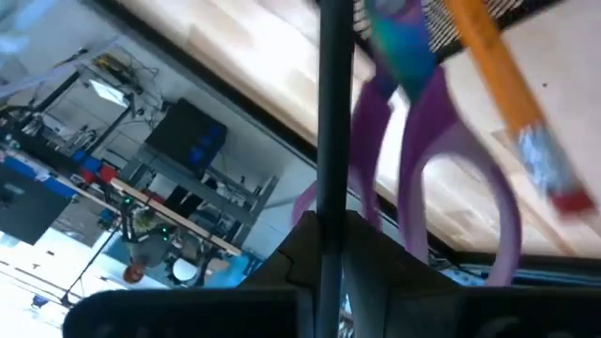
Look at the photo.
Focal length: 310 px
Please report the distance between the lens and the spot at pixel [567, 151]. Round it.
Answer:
0.22 meters
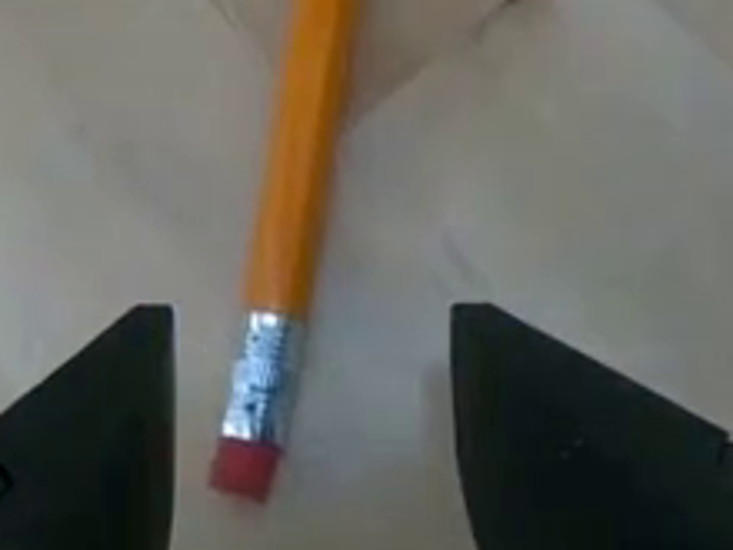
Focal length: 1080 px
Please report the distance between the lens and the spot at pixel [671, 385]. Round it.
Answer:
0.13 meters
